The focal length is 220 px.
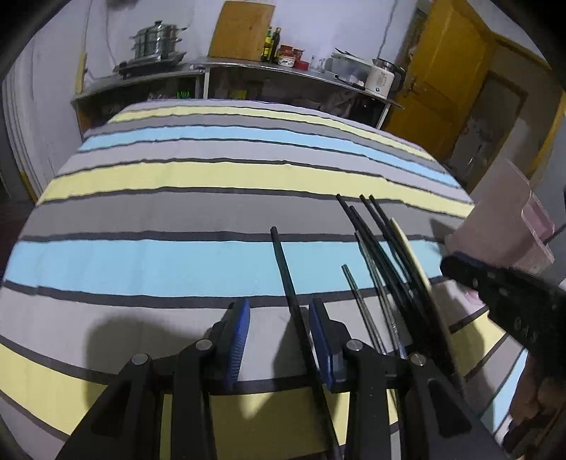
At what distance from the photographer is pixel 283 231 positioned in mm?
171

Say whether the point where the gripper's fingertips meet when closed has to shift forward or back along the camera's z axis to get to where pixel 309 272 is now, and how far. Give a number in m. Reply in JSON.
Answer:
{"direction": "forward", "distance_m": 0.022}

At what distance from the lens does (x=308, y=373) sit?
111 mm

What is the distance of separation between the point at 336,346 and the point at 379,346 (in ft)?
0.231

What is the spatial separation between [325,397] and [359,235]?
13.6 centimetres

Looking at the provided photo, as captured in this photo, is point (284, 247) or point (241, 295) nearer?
point (241, 295)

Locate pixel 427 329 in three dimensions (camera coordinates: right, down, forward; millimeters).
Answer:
(118, 66, 137)

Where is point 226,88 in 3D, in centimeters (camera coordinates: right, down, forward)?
(-32.0, -93.2, 101.1)

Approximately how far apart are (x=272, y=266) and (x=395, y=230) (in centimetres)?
13.4

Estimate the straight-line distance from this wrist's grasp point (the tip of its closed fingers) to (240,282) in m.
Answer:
0.029

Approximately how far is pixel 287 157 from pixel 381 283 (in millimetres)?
172

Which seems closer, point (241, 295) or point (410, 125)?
point (241, 295)

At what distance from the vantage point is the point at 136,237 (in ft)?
0.452

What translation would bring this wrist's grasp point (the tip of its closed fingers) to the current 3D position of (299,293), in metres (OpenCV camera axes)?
(0.013, -0.004, 0.011)

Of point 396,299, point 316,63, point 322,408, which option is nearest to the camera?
point 322,408

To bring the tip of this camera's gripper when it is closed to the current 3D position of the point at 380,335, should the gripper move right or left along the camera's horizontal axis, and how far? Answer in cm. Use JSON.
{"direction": "right", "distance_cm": 7.0}

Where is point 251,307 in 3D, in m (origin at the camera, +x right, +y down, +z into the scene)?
(-0.018, 0.037, 0.129)

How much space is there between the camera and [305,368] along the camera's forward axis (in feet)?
0.369

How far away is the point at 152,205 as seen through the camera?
15.9cm

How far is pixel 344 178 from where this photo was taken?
0.239 meters

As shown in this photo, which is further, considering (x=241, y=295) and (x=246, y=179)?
(x=246, y=179)

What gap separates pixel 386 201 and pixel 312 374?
0.673 feet

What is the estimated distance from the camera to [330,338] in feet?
0.278

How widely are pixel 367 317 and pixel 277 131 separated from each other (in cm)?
27.2

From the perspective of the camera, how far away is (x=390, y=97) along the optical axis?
974mm

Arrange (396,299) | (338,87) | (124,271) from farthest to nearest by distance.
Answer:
(338,87), (396,299), (124,271)

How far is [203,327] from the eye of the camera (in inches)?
4.54
